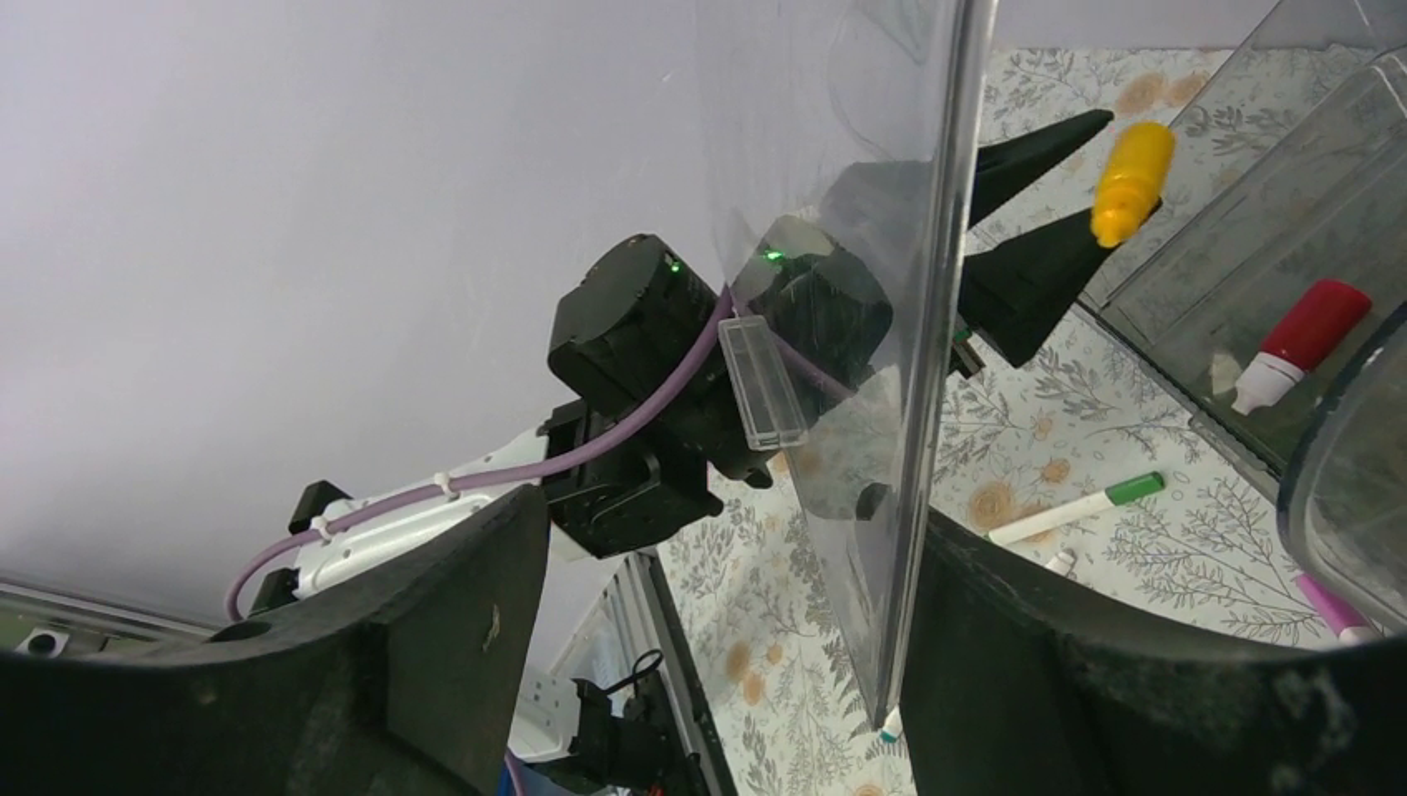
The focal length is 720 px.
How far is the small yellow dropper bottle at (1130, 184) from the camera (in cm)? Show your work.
Real size ~ 2.1 cm
Endpoints: (1104, 173), (1157, 196)
Size in pixels = sqrt((1157 - 1104)**2 + (196 - 173)**2) = 58 px
Depth = focal length * real size / size in pixels = 720 * 2.1 / 58 = 26.1 cm
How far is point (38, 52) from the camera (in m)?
0.595
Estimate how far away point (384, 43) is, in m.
0.663
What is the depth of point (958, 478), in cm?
56.7
